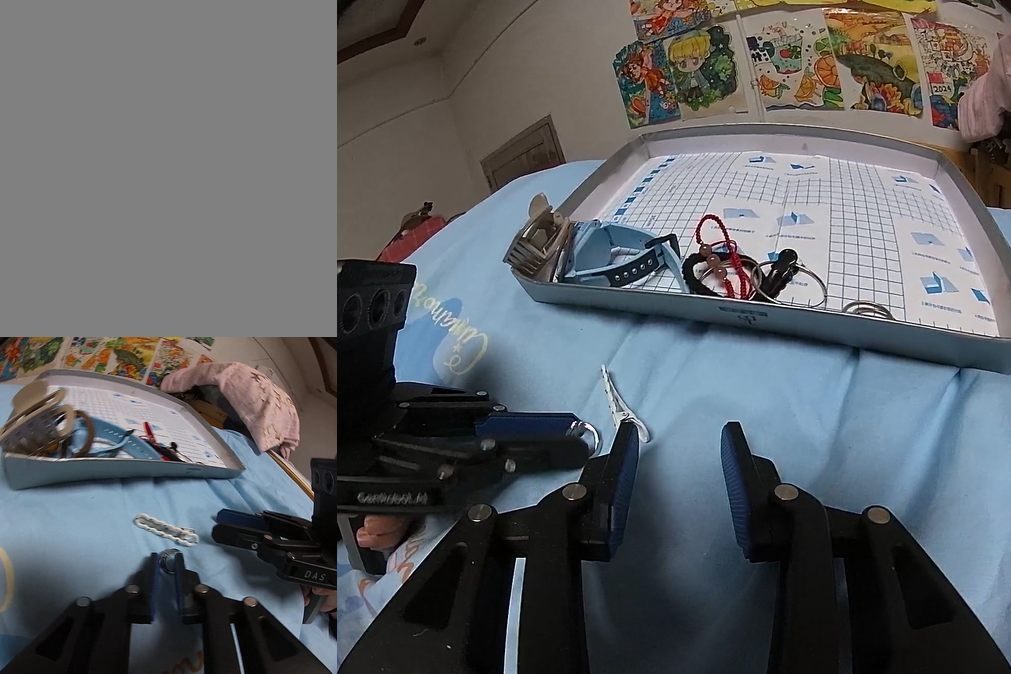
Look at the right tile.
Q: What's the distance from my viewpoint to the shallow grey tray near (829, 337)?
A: 0.145 metres
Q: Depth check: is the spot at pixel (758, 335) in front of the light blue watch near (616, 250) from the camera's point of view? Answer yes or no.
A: yes
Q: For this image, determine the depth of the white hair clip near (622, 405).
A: 0.153 metres
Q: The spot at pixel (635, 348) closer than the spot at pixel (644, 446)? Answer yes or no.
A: no
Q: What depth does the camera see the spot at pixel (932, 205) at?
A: 0.193 metres
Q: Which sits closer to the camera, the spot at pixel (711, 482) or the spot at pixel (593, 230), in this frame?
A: the spot at pixel (711, 482)
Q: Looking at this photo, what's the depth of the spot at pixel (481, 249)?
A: 0.286 metres
